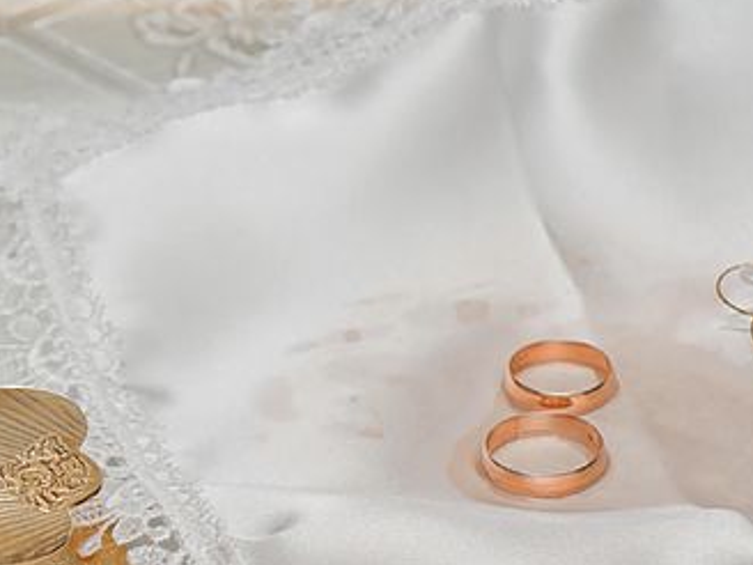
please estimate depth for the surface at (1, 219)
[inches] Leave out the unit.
33.7
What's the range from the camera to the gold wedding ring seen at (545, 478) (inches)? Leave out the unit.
29.7
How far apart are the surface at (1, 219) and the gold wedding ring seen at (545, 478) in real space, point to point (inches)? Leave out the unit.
5.9
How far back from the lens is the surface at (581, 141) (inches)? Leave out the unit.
32.9
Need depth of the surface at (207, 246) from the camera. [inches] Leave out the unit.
32.6
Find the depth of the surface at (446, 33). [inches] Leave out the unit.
33.5
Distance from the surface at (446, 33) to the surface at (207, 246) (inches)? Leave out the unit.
2.7
